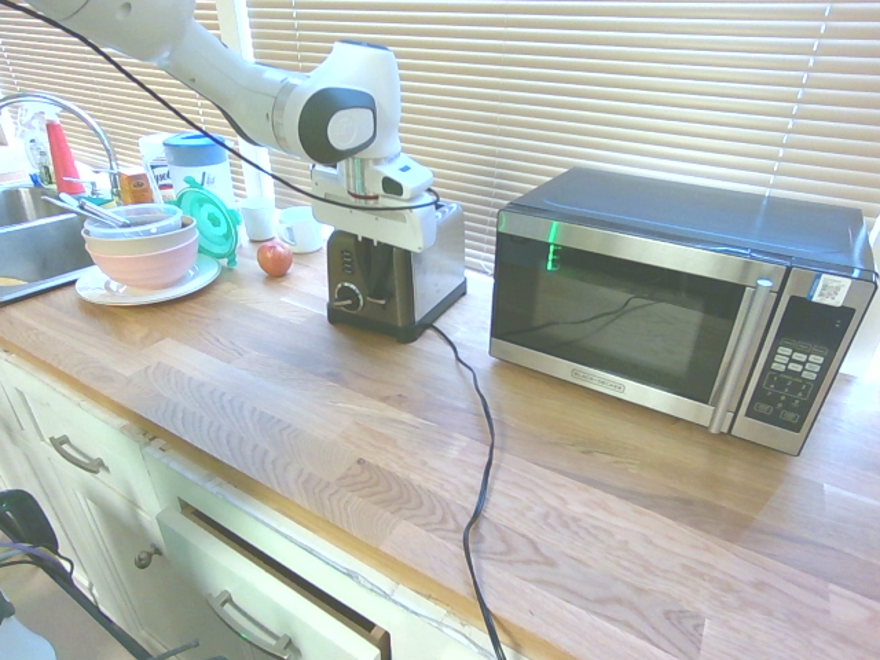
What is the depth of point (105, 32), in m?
0.426
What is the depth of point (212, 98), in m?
0.621
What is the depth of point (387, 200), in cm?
71.9
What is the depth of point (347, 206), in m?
0.774
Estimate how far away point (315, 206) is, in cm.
80.5
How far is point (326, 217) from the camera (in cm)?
80.4
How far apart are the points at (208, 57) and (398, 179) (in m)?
0.245
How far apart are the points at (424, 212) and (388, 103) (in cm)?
13.8
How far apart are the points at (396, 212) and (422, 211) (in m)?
0.043
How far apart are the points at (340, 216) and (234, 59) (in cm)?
23.9
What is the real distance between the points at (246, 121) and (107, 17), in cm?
23.3
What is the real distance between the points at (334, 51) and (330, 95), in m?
0.073
